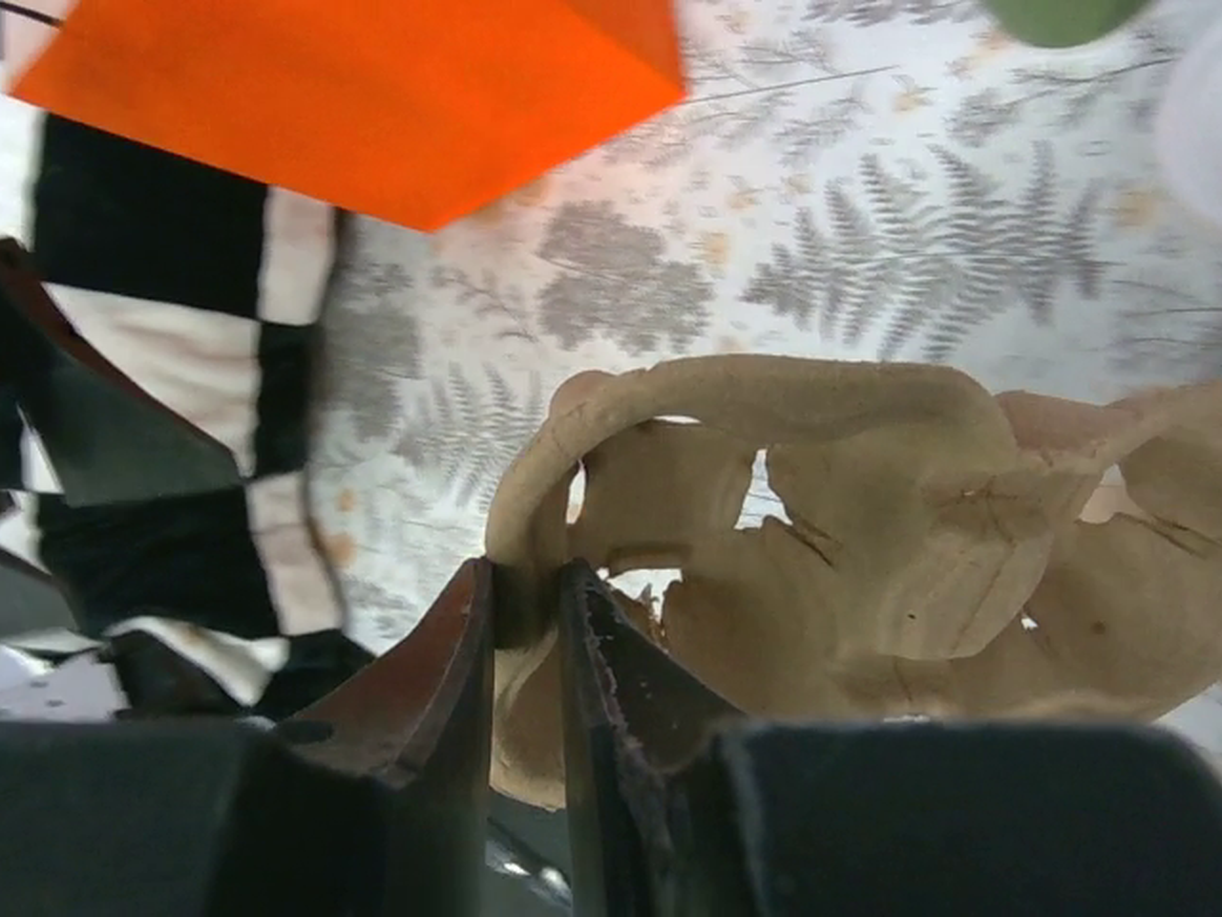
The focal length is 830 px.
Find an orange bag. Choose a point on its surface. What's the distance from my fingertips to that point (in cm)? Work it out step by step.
Where the fingertips would meet: pixel (528, 569), depth ≈ 14.9 cm
Orange bag: pixel (392, 106), depth ≈ 42.3 cm
Ahead = object depth - fingertip depth = 42.3 - 14.9 = 27.4 cm
Right of the fingertips ≈ -7.2 cm
Down from the fingertips ≈ -20.4 cm
Total distance = √(ahead² + right² + down²) = √(27.4² + (-7.2)² + (-20.4)²) = 34.9 cm
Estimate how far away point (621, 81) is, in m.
0.431
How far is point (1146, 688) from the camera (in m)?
0.196
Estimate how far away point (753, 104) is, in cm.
42.9
